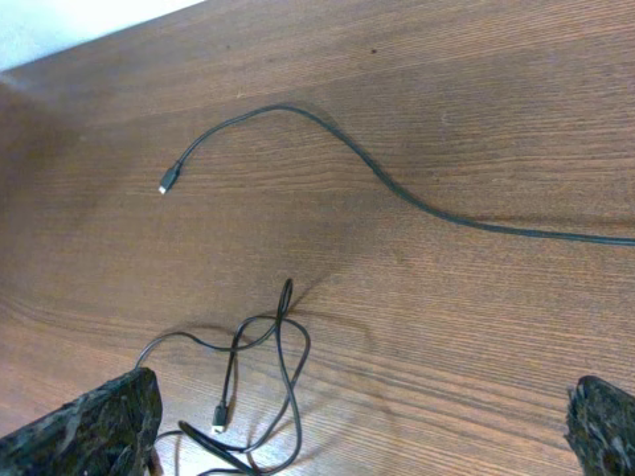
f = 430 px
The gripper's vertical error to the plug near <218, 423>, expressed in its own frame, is 22.5 centimeters down.
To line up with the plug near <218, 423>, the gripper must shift left.
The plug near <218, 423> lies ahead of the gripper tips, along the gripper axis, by 19.4 centimeters.
